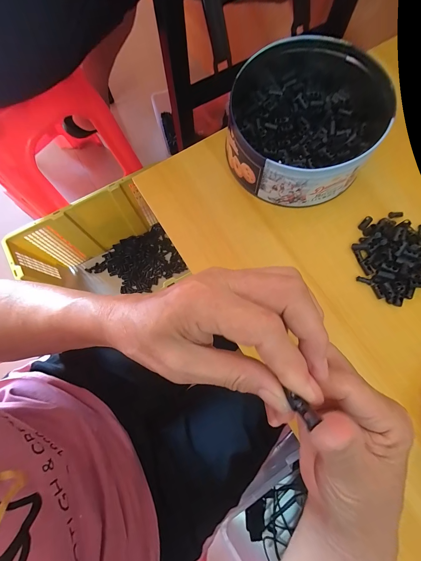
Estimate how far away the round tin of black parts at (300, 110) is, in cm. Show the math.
Endpoints: (310, 34), (310, 206)
Real size: about 22.1 cm
Size in pixels = 206 - 34 = 172 px
Focal length: about 250 px
Distance from the camera = focal length * real size / size in pixels = 250 * 22.1 / 172 = 32.1 cm
